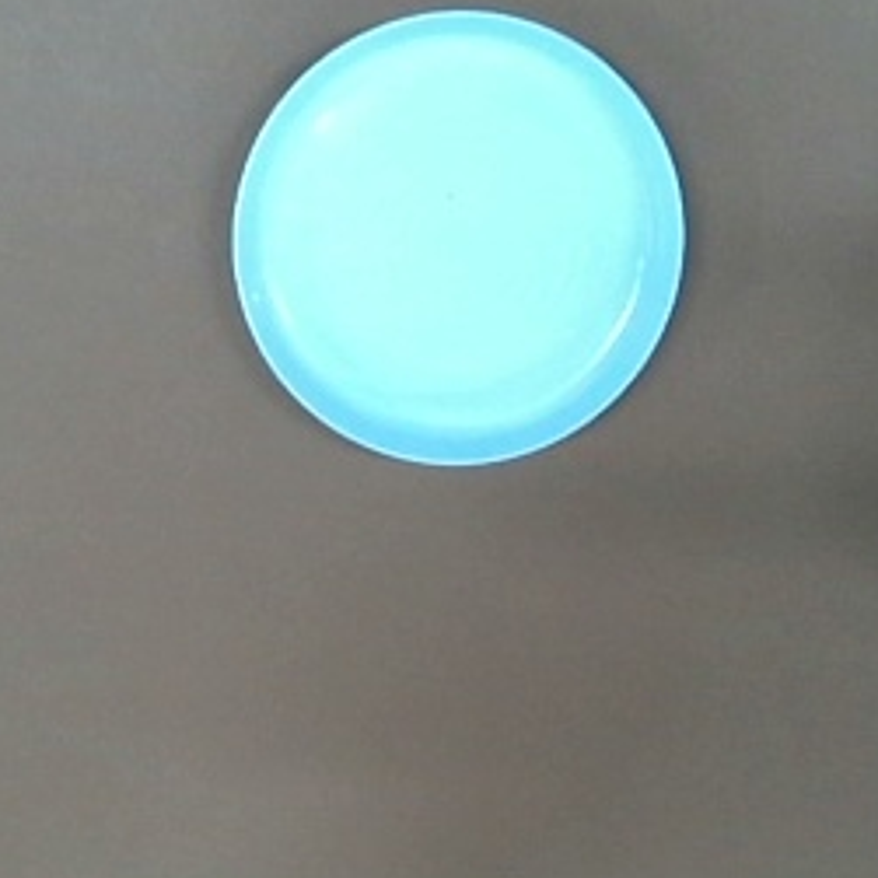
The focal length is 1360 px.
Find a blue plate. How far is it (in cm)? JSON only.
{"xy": [463, 208], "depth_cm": 56.5}
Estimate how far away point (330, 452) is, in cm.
60.0
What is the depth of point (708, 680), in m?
0.623
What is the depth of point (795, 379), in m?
0.585
